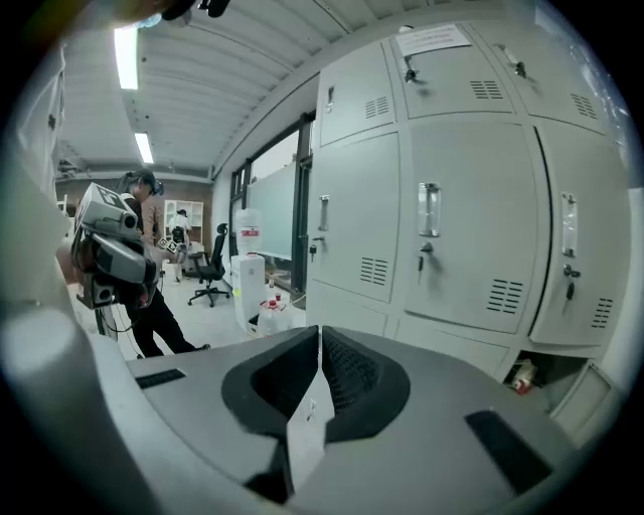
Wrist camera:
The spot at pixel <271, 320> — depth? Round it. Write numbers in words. one hundred twenty-six centimetres
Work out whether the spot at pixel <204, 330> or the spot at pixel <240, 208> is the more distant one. the spot at pixel <240, 208>
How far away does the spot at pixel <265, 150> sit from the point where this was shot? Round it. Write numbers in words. two hundred twenty-two centimetres
